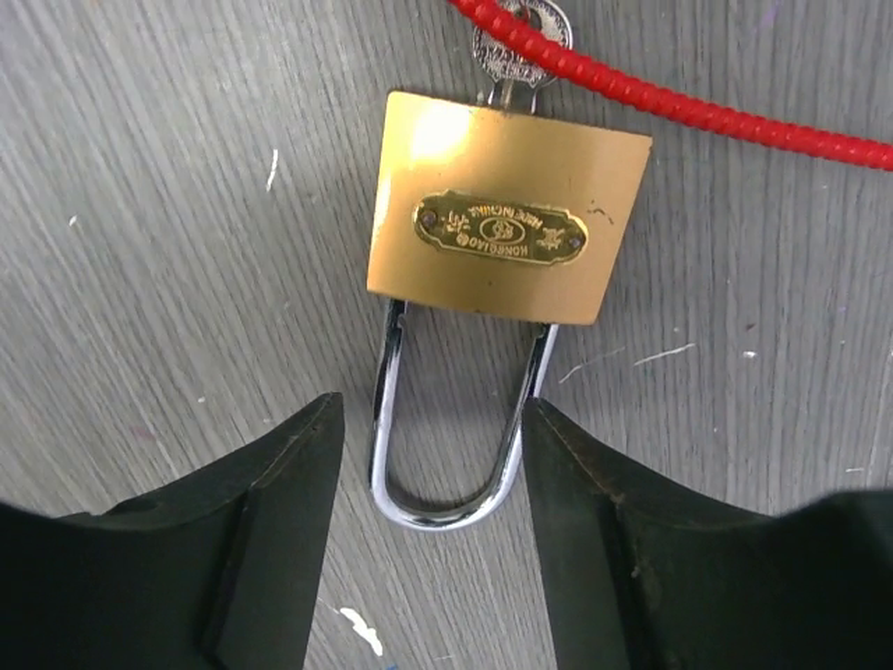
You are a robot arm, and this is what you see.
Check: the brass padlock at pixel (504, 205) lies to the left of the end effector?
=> No.
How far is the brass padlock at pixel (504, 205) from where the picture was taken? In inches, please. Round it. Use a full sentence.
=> The camera is separated from the brass padlock at pixel (504, 205) by 5 inches.
